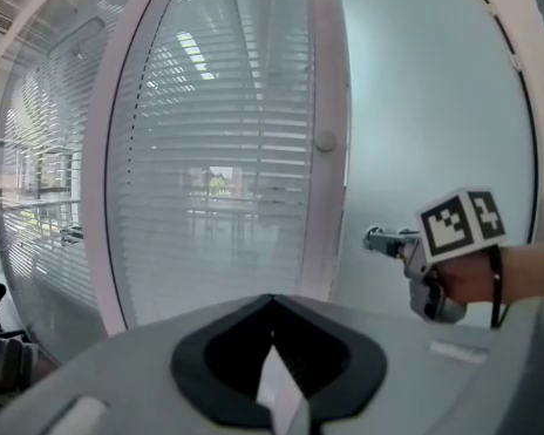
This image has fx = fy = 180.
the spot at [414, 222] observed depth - 28.7 cm.
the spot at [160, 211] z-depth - 27.2 cm.
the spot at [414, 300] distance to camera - 18.4 cm.
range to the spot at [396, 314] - 31.6 cm.
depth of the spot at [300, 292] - 28.5 cm.
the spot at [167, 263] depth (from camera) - 28.8 cm.
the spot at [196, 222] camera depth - 27.4 cm.
